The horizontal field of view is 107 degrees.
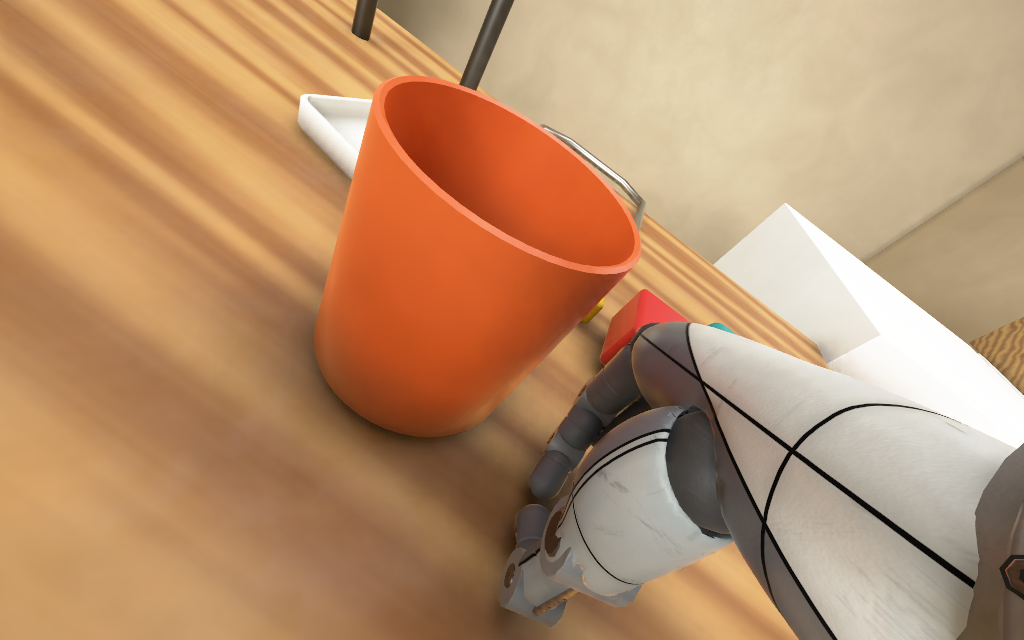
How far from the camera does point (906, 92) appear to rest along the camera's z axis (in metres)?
2.195

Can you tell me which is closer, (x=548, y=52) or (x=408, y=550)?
(x=408, y=550)

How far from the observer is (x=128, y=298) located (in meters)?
0.145

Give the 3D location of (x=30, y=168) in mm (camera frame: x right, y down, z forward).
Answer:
(-201, -63, 158)

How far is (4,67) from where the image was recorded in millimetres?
182

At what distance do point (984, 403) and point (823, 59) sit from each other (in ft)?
8.762

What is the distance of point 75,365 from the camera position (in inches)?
4.92

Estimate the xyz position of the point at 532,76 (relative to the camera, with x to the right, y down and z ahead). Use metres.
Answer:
(0.154, -1.825, 2.837)

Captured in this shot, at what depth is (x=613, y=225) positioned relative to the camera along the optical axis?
0.508 feet

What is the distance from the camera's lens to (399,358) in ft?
0.420

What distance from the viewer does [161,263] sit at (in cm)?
16.0

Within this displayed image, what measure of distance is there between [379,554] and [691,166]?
3205 millimetres

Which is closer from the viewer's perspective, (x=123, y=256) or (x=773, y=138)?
(x=123, y=256)

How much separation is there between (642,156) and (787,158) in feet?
3.064

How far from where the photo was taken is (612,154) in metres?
2.918

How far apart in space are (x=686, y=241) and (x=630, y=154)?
0.824m

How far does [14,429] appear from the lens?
109 mm

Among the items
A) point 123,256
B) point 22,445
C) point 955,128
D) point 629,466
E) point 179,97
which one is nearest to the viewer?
point 629,466

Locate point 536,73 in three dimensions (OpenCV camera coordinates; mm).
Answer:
(182, -1834, 2818)

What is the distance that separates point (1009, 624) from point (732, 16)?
3196mm

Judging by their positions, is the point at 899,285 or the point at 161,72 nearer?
the point at 161,72

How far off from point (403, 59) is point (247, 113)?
10.84 inches

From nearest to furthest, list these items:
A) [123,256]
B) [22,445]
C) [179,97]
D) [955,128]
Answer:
1. [22,445]
2. [123,256]
3. [179,97]
4. [955,128]
